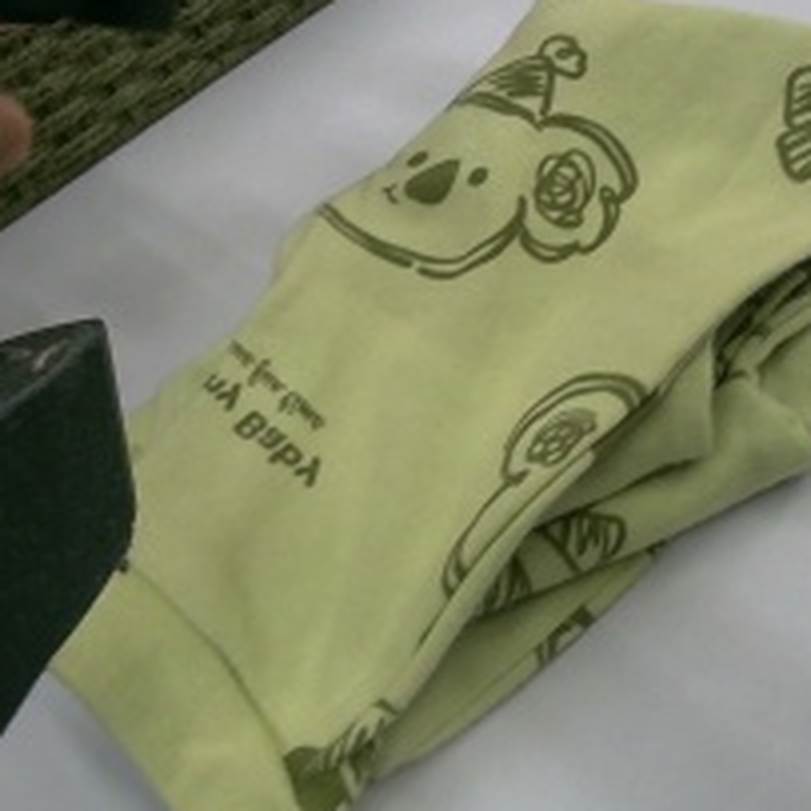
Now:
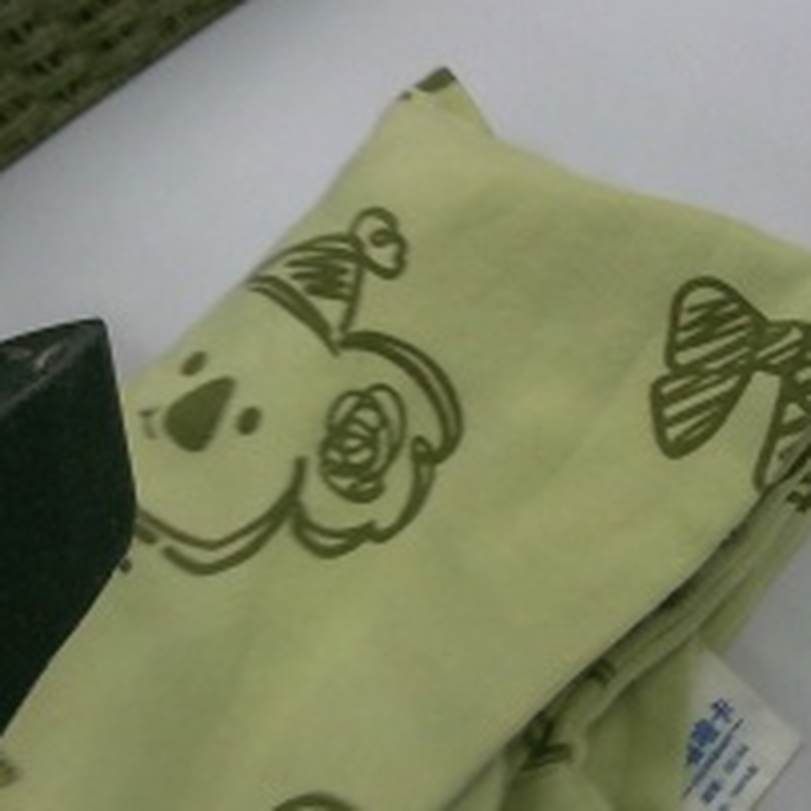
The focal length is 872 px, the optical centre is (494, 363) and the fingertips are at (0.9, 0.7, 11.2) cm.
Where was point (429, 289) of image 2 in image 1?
[605, 85]
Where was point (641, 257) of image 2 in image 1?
[761, 53]
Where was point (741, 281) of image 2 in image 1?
out of view
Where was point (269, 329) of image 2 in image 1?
[480, 125]
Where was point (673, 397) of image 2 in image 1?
[794, 144]
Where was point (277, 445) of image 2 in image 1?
[502, 190]
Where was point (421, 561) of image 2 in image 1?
[622, 256]
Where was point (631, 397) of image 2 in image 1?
[762, 147]
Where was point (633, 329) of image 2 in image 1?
[759, 103]
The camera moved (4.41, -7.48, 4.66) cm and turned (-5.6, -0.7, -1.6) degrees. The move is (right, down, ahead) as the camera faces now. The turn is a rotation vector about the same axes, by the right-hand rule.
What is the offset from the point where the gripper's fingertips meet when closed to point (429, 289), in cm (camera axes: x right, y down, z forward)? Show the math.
Same point in image 1: (605, 85)
Lens distortion: small
Without the rotation = (605, 85) rotated by (5.6, 0.7, 1.6) degrees = (629, -9)
Disparity in y = -9 - 289 = -298 px
Pixels from centre = -9 - 363 = -372 px
Depth = (focal length * move down - pixels from centre * move ahead) / disparity = (872 * (-7.48) - (-372) * 4.66) / (-298) = (-6522.56 - (-1733.52)) / (-298) = -4789.04 / (-298) = 16.1 cm
Right of the camera = (x - centre x) * depth / focal length = (429 - 494) * 16.1 / 872 = -1.2 cm
Down from the camera = (y - centre y) * depth / focal length = (289 - 363) * 16.1 / 872 = -1.4 cm
Offset = (right, down, depth) - fingertips = (-1.2, -1.4, 16.1) - (0.9, 0.7, 11.2) = (-2.1, -2.1, 4.9) cm
Between the fingers? no
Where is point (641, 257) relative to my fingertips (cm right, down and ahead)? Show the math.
Same point in image 1: (761, 53)
Lens distortion: small
Without the rotation = (761, 53) rotated by (5.6, 0.7, 1.6) degrees = (794, -40)
Disparity in y = -40 - 257 = -297 px
Pixels from centre = -40 - 363 = -403 px
Depth = (focal length * move down - pixels from centre * move ahead) / disparity = (872 * (-7.48) - (-403) * 4.66) / (-297) = (-6522.56 - (-1877.98)) / (-297) = -4644.58 / (-297) = 15.6 cm
Right of the camera = (x - centre x) * depth / focal length = (641 - 494) * 15.6 / 872 = 2.6 cm
Down from the camera = (y - centre y) * depth / focal length = (257 - 363) * 15.6 / 872 = -1.9 cm
Offset = (right, down, depth) - fingertips = (2.6, -1.9, 15.6) - (0.9, 0.7, 11.2) = (1.7, -2.6, 4.4) cm
Between the fingers? no
